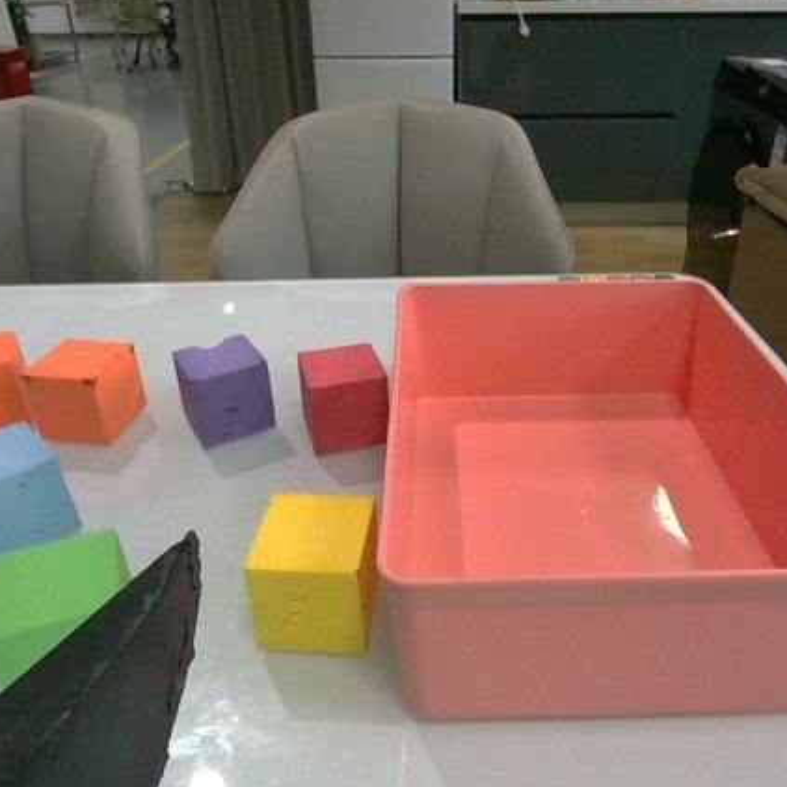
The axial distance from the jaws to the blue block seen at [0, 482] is 27.6 cm.
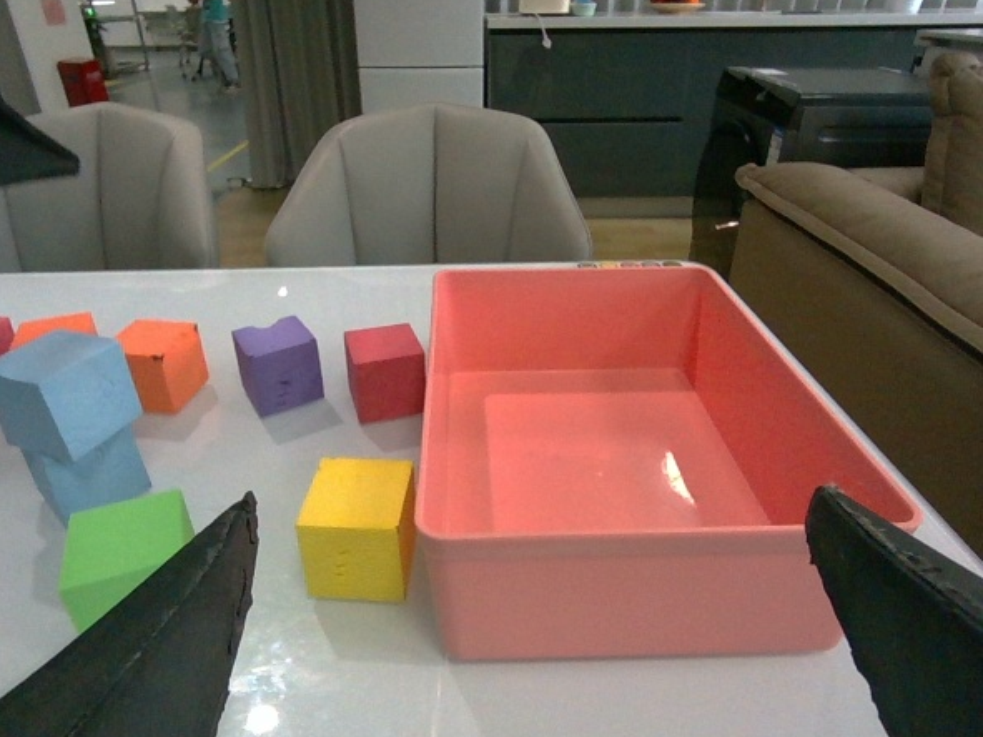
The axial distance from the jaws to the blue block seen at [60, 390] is 26.4 cm.
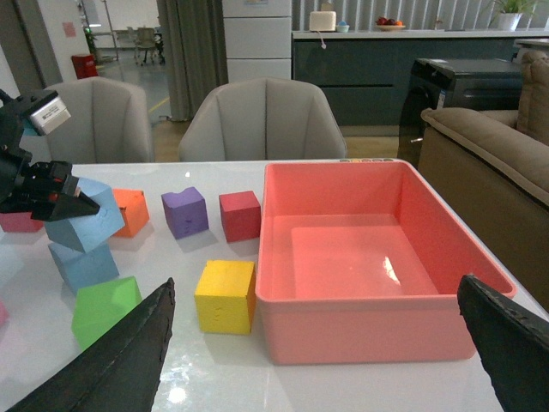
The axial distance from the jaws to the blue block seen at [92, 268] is 28.0 cm.
